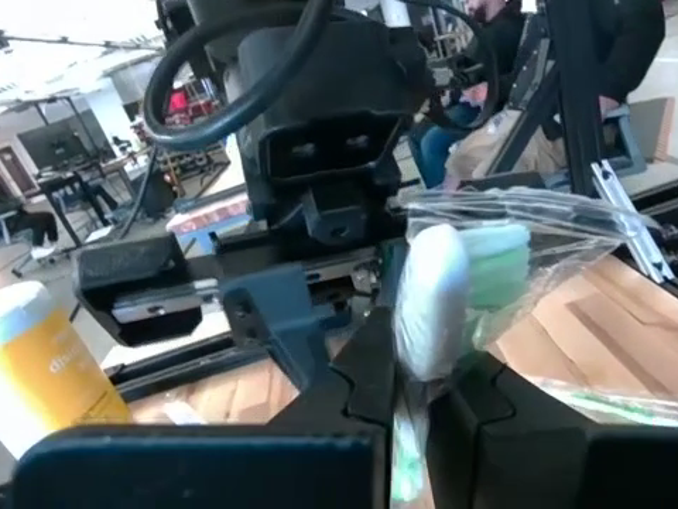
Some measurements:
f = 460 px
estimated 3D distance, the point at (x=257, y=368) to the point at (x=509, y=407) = 59 centimetres
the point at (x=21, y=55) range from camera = 393 centimetres
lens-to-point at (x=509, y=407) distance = 6 centimetres
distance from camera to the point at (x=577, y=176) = 59 centimetres
